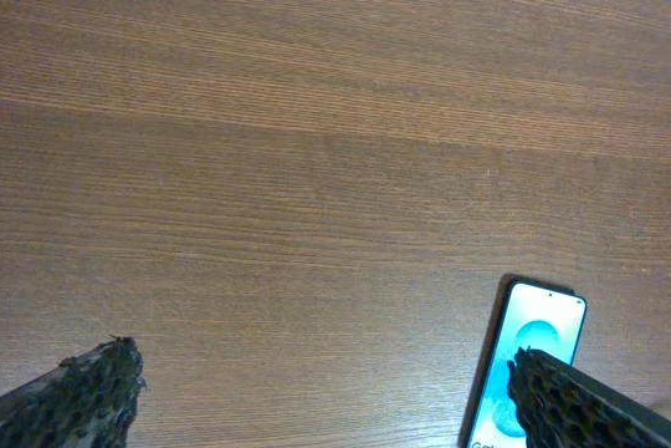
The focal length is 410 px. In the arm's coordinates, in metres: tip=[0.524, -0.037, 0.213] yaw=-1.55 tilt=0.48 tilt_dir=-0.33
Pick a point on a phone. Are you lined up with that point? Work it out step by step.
Phone: pixel (541, 312)
Going straight down, the gripper lands at: (281, 266)
Error right in the image ≈ 0.220 m
Error up in the image ≈ -0.042 m
Image right, in the arm's axes = (cos(yaw), sin(yaw)) = (cos(-1.55), sin(-1.55)) = (0.021, -1.000)
Image up, in the arm's axes = (-sin(yaw), cos(yaw)) = (1.000, 0.021)
Move = error right × image right + error up × image up = 0.220 × (0.021, -1.000) + (-0.042) × (1.000, 0.021) = (-0.037, -0.221) m
Target = tip + move = (0.524, -0.037) + (-0.037, -0.221) = (0.487, -0.258) m
Distance to move = √((-0.037)² + (-0.221)²) = 0.224 m
Lined up (within 0.02 m)? 0.224 ≥ 0.02, so no
